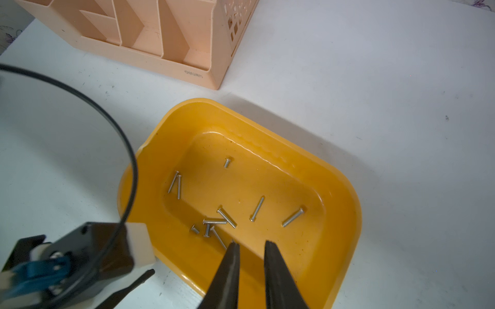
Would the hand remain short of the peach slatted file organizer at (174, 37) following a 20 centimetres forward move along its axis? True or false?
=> true
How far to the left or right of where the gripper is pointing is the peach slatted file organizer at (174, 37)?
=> left by 12.1 centimetres
